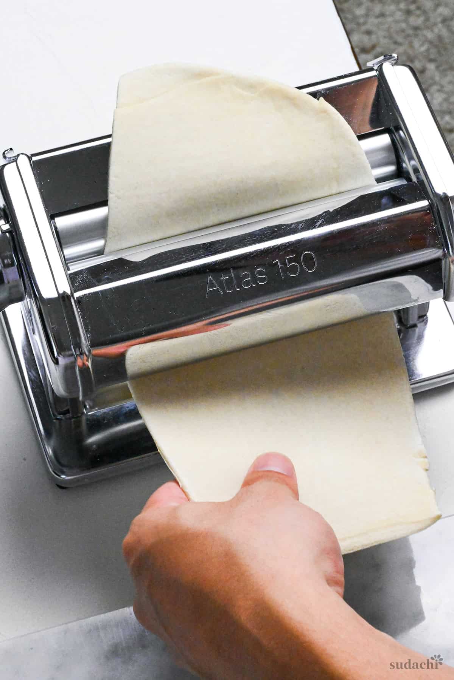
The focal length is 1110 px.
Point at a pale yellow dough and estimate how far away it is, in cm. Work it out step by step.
Position in the image: (280, 380)
Opposite edges: (175, 64), (352, 547)
Size in pixels = √((352 − 175)² + (547 − 64)²) = 514 px
True size ≈ 23.0 cm
Distance = focal length × true size ÷ size in pixels = 1110 × 23.0 ÷ 514 = 49.7 cm
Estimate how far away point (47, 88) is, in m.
0.610
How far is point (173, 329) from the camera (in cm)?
47.1
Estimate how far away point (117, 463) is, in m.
0.534
